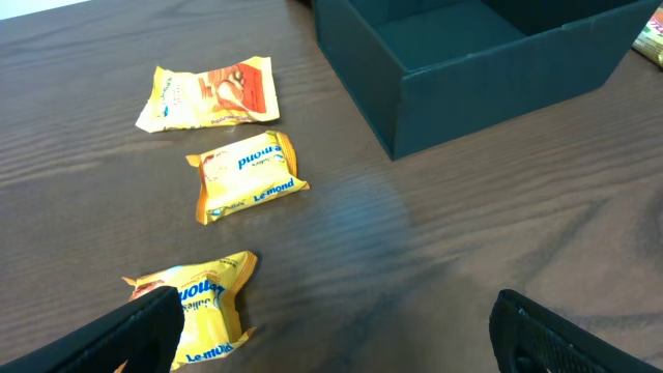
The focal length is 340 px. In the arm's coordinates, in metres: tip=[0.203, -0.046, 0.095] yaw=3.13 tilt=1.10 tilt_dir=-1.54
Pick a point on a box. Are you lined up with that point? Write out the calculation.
Box: pixel (450, 65)
Going straight down, the gripper lands at: (346, 368)
Gap right in the image ≈ 0.067 m
Gap up in the image ≈ 0.152 m
Image right, in the arm's axes = (cos(yaw), sin(yaw)) = (cos(3.13), sin(3.13)) = (-1.000, 0.012)
Image up, in the arm's axes = (-sin(yaw), cos(yaw)) = (-0.012, -1.000)
Move = gap right × image right + gap up × image up = 0.067 × (-1.000, 0.012) + 0.152 × (-0.012, -1.000) = (-0.069, -0.151) m
Target = tip + move = (0.203, -0.046) + (-0.069, -0.151) = (0.134, -0.197) m
Length of the move = √((-0.069)² + (-0.151)²) = 0.166 m
Lined up (within 0.02 m)? 0.166 ≥ 0.02, so no
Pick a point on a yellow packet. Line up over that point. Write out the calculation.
Yellow packet: pixel (224, 96)
Going straight down, the gripper lands at: (346, 368)
Gap right in the image ≈ -0.099 m
Gap up in the image ≈ 0.198 m
Image right, in the arm's axes = (cos(yaw), sin(yaw)) = (cos(3.13), sin(3.13)) = (-1.000, 0.012)
Image up, in the arm's axes = (-sin(yaw), cos(yaw)) = (-0.012, -1.000)
Move = gap right × image right + gap up × image up = -0.099 × (-1.000, 0.012) + 0.198 × (-0.012, -1.000) = (0.097, -0.199) m
Target = tip + move = (0.203, -0.046) + (0.097, -0.199) = (0.300, -0.245) m
Length of the move = √(0.097² + (-0.199)²) = 0.221 m
Lined up already (within 0.02 m)? 0.221 ≥ 0.02, so no
